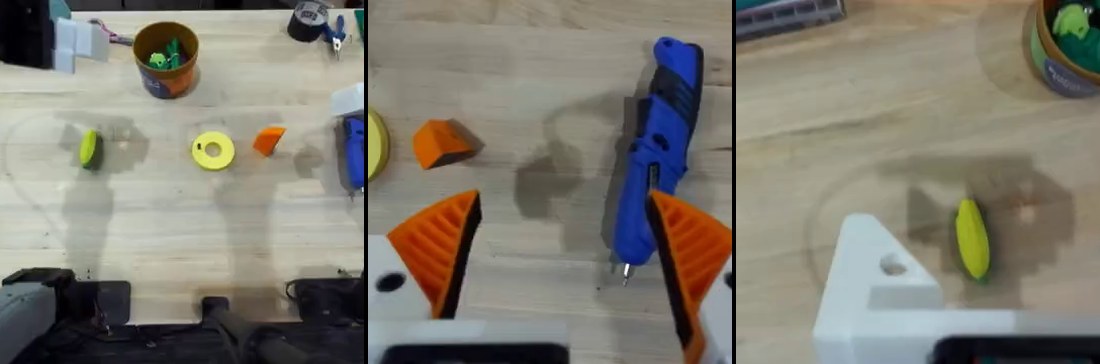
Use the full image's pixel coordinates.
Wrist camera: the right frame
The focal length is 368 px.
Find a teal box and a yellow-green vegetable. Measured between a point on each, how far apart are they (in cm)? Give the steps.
Teal box: pixel (754, 15), depth ≈ 42.8 cm
Yellow-green vegetable: pixel (972, 236), depth ≈ 40.0 cm
Difference in the image plane ≈ 35.6 cm
Depth difference = 42.8 - 40.0 = 2.8 cm
Total distance = √(difference in the image plane² + depth difference²) = √(35.6² + 2.8²) = 35.7 cm
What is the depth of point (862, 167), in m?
0.446
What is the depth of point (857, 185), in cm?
44.3
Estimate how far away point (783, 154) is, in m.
0.450
